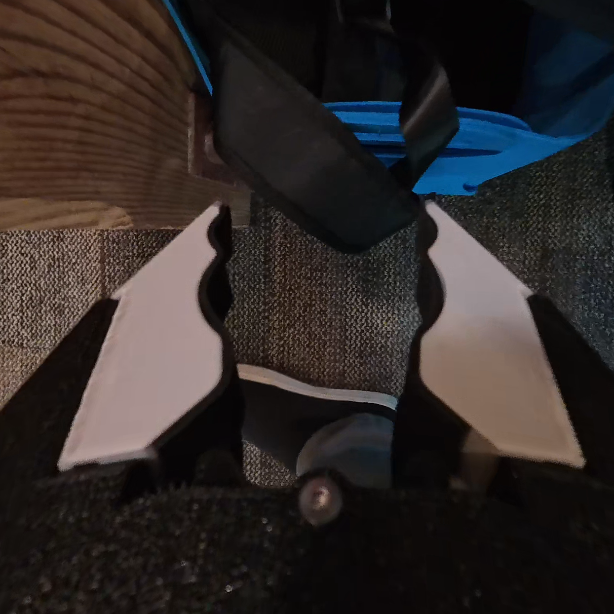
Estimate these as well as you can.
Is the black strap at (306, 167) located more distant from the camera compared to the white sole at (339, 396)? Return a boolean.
false
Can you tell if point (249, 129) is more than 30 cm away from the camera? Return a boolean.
false
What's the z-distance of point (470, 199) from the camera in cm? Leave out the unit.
54.3
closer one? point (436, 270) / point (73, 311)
point (436, 270)
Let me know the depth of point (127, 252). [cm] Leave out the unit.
62.4
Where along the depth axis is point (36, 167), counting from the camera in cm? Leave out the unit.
20.0
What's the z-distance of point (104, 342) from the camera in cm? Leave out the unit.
8.3
